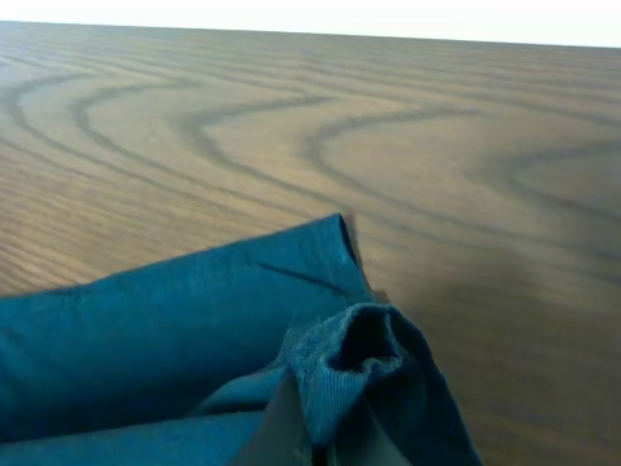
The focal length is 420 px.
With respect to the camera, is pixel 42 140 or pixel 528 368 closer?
pixel 528 368

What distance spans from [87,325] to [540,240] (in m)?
0.229

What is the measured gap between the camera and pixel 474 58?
267 mm

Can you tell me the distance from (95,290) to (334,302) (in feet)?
0.431

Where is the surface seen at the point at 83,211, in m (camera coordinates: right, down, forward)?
(-0.151, -0.014, 0.280)

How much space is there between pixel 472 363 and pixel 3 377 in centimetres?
22.2

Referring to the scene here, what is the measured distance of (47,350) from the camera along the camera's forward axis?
20.9 cm

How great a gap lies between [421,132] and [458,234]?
0.234ft

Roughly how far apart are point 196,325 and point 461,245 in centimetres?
13.6

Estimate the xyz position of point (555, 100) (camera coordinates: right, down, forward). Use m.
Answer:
(0.141, -0.076, 0.238)

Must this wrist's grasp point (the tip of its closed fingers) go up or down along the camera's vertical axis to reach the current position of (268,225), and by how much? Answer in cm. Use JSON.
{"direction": "up", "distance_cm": 3.9}

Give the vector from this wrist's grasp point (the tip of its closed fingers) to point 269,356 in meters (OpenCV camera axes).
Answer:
(-0.020, 0.023, 0.101)

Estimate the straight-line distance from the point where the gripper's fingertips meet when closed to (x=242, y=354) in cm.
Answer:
11.0

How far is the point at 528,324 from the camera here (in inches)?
7.22

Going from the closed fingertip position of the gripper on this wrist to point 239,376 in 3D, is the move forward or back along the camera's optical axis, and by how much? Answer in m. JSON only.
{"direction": "forward", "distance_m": 0.098}

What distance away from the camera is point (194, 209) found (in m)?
0.258

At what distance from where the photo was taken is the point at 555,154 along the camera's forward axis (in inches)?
8.70

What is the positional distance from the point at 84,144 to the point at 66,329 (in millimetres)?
159

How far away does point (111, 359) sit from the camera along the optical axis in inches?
7.95

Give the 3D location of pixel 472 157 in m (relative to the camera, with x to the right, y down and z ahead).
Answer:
(0.090, -0.042, 0.232)

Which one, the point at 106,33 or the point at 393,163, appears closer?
the point at 393,163

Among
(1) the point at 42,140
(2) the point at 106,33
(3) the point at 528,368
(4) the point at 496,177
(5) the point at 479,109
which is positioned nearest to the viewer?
(3) the point at 528,368

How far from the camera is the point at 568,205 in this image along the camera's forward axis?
206 millimetres

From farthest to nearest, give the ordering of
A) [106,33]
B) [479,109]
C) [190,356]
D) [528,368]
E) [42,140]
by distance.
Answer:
[106,33], [42,140], [479,109], [190,356], [528,368]

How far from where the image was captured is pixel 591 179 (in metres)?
0.209

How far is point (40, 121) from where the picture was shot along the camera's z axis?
34.1cm
